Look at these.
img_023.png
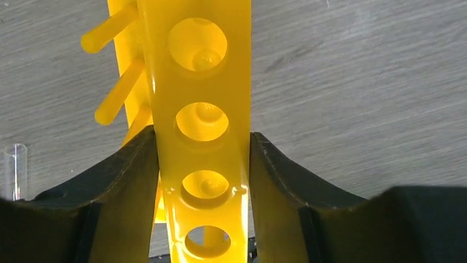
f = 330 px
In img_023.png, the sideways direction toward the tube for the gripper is left.
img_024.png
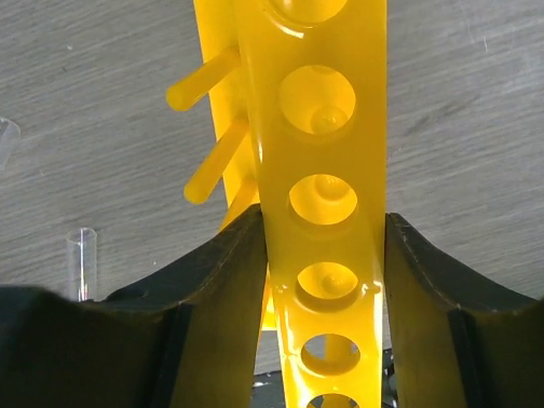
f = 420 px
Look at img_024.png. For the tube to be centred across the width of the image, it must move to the right.
